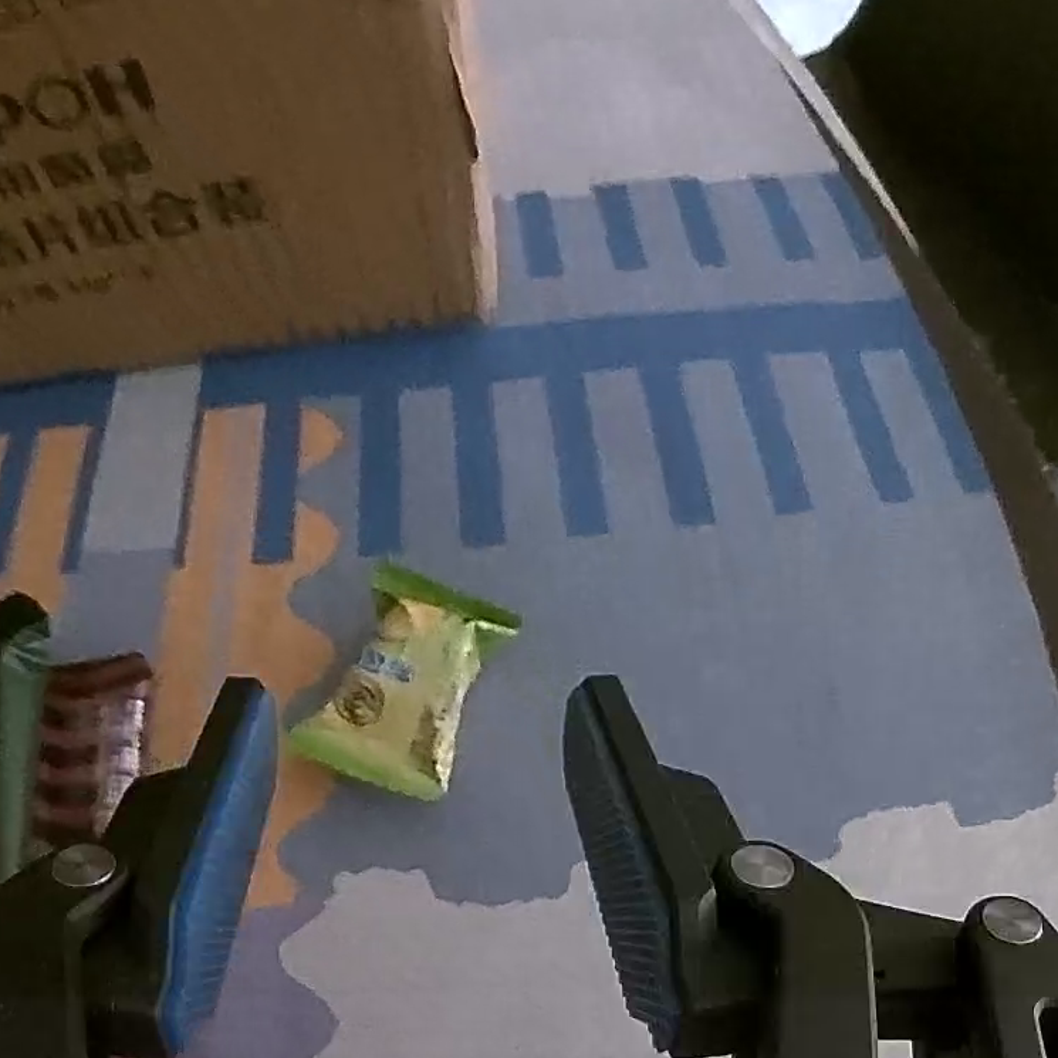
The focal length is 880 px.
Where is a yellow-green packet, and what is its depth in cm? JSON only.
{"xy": [388, 726], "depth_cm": 15.6}
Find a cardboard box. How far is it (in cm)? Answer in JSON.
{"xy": [80, 66], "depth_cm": 14.7}
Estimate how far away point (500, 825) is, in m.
0.154
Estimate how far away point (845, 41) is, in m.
0.636
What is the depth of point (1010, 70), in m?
0.469
